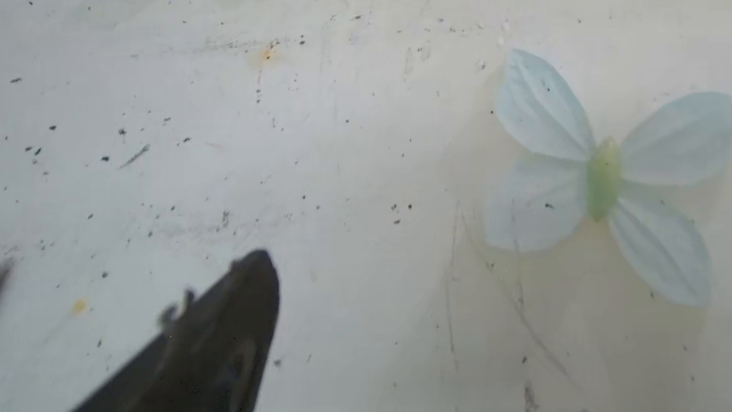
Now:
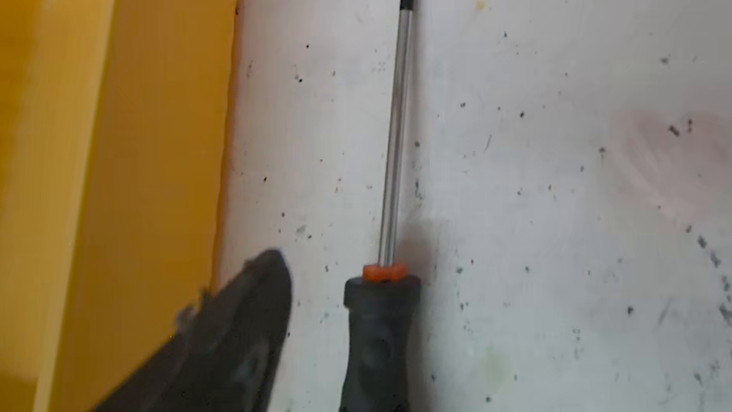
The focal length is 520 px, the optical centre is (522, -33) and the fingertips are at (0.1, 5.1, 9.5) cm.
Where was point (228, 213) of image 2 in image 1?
out of view
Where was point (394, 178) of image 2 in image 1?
out of view
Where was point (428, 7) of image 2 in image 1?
[7, 310]
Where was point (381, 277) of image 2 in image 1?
out of view
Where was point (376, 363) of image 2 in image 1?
out of view
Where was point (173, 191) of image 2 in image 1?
out of view
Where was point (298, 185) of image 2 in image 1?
out of view
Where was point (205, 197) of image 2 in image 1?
out of view
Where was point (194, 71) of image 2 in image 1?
out of view
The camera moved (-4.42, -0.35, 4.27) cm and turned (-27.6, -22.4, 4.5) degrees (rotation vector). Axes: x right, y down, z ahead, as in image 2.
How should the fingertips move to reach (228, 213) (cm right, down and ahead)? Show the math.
In image 1: out of view, so can't triangulate
Estimated depth: about 21.6 cm
Right of the camera: about -12.3 cm
Down from the camera: about 9.5 cm
Offset = (right, down, depth) - fingertips = (-12.3, 9.5, 21.6) - (0.1, 5.1, 9.5) = (-12.4, 4.4, 12.1) cm
Between the fingers? no
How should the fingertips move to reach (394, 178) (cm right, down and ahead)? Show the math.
In image 1: out of view, so can't triangulate
Estimated depth: about 19.5 cm
Right of the camera: about -4.8 cm
Down from the camera: about 7.4 cm
Offset = (right, down, depth) - fingertips = (-4.8, 7.4, 19.5) - (0.1, 5.1, 9.5) = (-4.9, 2.3, 10.0) cm
Between the fingers? no
